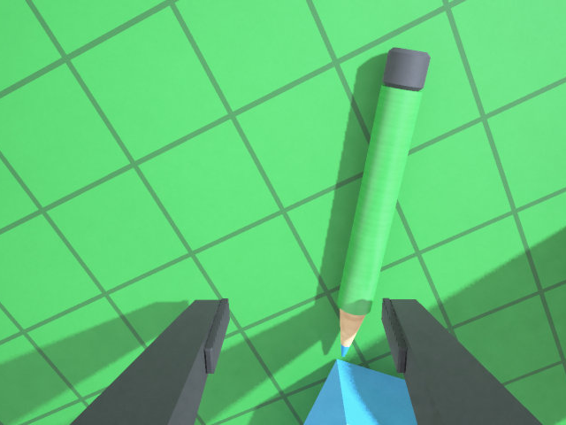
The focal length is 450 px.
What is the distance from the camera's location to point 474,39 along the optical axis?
112 millimetres

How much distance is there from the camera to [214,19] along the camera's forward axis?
0.365ft

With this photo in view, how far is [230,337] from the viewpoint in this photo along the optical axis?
14.5 cm

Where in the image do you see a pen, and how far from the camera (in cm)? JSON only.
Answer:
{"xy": [380, 185], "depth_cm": 11.5}

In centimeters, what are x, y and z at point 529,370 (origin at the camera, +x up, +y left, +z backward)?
(-5.4, -8.4, -14.9)

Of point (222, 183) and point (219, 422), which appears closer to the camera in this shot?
point (222, 183)

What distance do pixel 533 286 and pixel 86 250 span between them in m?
0.137

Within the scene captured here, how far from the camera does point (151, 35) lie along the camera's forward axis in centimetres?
11.3

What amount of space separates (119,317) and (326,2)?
109 mm

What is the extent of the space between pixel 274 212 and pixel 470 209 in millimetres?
57

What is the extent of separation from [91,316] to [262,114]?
0.271 ft

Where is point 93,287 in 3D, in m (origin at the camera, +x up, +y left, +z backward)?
(-0.023, 0.057, -0.139)

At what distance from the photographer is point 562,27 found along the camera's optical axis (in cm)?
11.0

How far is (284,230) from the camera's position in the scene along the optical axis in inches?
5.17

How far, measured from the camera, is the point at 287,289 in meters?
0.138

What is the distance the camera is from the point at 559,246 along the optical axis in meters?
0.132

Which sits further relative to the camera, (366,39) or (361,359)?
(361,359)
